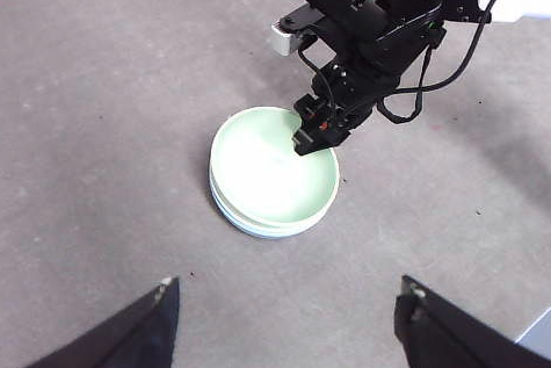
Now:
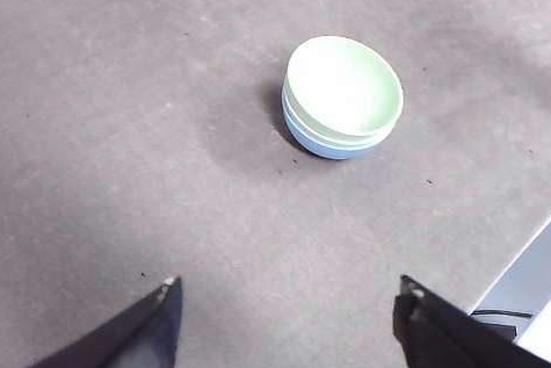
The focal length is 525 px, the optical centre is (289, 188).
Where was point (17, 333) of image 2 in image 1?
[73, 316]
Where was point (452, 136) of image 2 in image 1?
[504, 170]
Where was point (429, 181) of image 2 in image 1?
[478, 212]
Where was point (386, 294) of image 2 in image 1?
hidden
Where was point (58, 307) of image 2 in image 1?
[112, 296]
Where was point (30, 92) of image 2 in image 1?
[105, 96]
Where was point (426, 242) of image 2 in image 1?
[470, 271]
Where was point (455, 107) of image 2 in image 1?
[508, 142]
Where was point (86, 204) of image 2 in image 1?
[145, 203]
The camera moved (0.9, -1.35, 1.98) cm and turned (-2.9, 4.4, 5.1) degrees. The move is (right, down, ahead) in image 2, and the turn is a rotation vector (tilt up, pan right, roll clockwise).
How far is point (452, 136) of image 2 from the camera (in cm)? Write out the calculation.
Same point in image 1: (504, 170)
Lens distortion: small
With the camera's turn undone = (504, 170) rotated by (2.9, -4.4, -5.1) degrees = (456, 127)
Shift in y = 127 - 136 = -9 px, too small to triangulate
Estimated depth ~ 68.8 cm
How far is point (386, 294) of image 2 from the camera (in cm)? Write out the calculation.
Same point in image 1: hidden, so can't triangulate
Estimated depth ~ 55.9 cm
